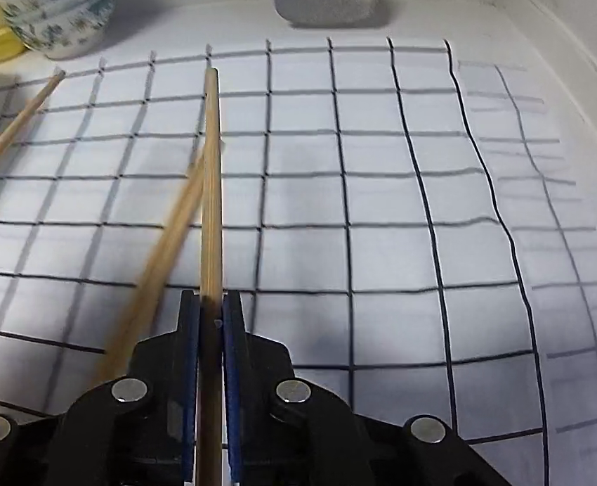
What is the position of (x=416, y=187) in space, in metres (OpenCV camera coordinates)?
(0.071, -0.031, 0.250)

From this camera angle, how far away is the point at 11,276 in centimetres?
21.4

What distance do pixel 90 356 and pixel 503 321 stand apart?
0.205m

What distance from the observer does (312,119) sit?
0.286m

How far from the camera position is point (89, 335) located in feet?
0.641

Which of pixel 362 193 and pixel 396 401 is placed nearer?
pixel 396 401

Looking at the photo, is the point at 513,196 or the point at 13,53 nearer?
the point at 513,196

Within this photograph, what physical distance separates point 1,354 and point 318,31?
0.360 meters

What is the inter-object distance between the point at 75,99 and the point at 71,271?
169 millimetres

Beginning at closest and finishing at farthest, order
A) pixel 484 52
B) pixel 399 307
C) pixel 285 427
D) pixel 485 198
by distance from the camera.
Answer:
pixel 285 427
pixel 399 307
pixel 485 198
pixel 484 52

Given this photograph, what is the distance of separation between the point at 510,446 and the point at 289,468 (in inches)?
5.81

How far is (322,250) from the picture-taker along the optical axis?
0.227 m

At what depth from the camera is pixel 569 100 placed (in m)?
0.312

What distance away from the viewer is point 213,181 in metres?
0.158

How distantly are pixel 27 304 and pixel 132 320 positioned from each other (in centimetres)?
6.7

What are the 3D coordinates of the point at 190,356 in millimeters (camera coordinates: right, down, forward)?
(-22, 24, 87)

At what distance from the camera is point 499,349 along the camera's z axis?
0.629ft

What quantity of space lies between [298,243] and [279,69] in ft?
0.485

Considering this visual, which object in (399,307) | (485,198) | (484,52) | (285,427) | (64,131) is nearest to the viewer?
(285,427)

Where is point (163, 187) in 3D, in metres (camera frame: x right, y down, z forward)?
(-0.082, -0.034, 0.252)

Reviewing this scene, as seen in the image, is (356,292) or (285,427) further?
(356,292)

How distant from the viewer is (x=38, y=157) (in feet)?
0.885

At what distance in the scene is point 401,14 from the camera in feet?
1.276
